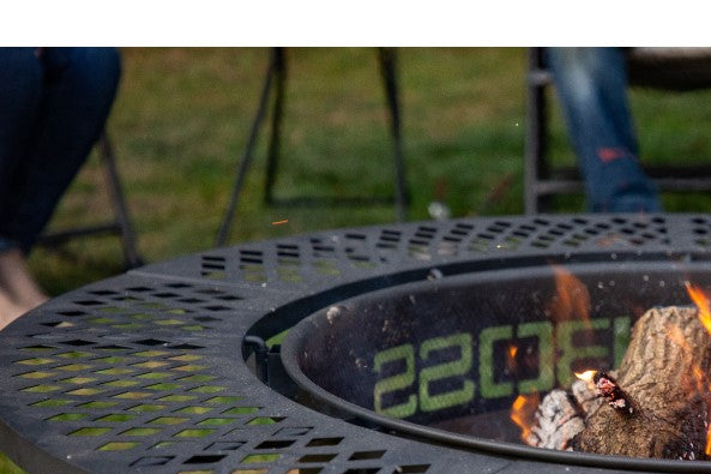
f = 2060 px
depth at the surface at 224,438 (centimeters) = 161
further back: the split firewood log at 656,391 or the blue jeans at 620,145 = blue jeans
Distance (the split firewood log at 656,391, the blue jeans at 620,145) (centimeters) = 145
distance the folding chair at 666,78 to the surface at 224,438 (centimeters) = 194
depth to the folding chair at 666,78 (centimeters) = 341
